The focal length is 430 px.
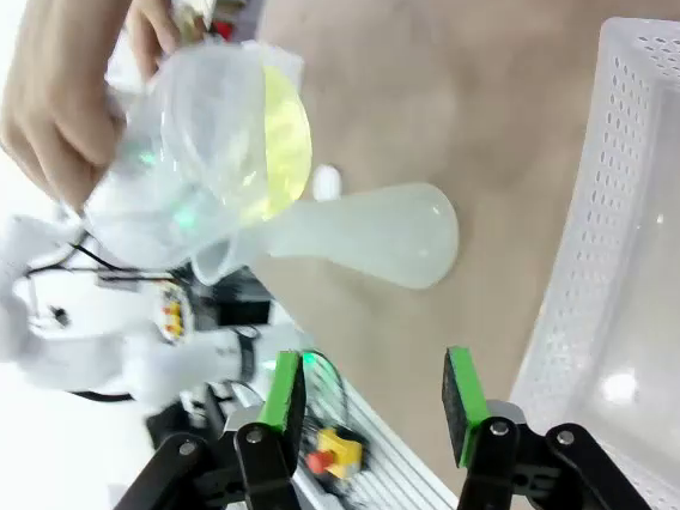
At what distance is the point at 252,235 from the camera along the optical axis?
0.291 m

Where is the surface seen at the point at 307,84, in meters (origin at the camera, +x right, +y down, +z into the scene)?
(-0.055, -0.280, 0.672)

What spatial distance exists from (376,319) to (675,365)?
33.9 centimetres

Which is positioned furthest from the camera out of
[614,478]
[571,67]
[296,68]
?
[296,68]

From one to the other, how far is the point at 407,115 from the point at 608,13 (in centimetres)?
24.9

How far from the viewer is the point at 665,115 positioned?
0.227 meters

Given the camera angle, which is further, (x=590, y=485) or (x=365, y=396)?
(x=365, y=396)

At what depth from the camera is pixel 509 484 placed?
0.253ft

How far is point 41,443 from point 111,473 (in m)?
0.547

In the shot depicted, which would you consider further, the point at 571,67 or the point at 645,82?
the point at 571,67

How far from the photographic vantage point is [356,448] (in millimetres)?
730

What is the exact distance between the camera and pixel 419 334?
1.445 ft

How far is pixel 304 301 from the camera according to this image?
0.663 metres

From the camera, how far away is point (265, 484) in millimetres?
82

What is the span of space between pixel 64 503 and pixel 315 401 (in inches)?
99.94

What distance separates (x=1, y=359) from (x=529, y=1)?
0.935m

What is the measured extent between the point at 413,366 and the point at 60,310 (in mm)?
2858

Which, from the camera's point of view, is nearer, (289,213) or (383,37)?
(289,213)

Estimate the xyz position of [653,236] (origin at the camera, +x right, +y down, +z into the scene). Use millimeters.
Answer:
(211, -14, 239)

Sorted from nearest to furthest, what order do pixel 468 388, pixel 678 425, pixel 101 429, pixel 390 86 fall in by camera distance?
pixel 468 388 → pixel 678 425 → pixel 390 86 → pixel 101 429

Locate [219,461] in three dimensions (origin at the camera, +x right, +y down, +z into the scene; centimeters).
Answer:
(-3.0, 5.1, 9.6)

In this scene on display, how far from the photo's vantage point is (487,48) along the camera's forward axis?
0.362 metres

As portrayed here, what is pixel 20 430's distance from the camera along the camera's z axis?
2215mm
